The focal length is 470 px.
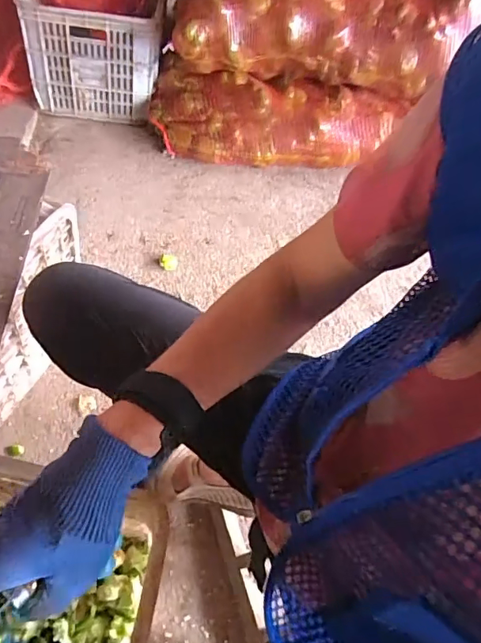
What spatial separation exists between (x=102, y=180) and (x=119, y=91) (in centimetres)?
25.0

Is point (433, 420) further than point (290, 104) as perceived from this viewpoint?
No

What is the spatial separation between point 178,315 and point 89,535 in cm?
33.7

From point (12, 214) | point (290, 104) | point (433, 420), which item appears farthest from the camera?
point (290, 104)

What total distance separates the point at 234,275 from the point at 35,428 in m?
0.518

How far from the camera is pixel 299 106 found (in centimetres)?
117.3

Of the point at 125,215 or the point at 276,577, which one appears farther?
the point at 125,215

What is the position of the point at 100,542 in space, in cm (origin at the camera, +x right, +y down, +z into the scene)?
(-9.0, 13.8, 29.6)

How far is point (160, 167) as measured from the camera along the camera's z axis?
3.887 ft

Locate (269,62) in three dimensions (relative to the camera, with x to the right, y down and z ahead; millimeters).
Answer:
(62, -613, 1103)

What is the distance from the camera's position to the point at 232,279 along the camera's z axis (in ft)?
3.469

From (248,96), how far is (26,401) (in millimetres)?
876

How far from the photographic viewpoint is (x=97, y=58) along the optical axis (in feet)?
3.623

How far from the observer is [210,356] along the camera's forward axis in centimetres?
37.3

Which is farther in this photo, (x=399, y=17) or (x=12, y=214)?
(x=399, y=17)

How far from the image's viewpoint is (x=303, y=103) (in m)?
1.180

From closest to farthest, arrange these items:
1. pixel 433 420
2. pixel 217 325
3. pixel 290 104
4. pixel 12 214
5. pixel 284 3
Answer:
pixel 433 420, pixel 217 325, pixel 12 214, pixel 284 3, pixel 290 104

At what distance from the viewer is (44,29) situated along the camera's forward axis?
1010 mm

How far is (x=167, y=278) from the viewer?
101.6 cm

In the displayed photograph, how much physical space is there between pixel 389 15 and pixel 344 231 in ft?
3.222

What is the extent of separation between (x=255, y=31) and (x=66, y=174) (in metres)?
0.548

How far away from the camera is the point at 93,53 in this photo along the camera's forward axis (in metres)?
1.091

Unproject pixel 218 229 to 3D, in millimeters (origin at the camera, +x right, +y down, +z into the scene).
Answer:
(-58, -222, 1114)
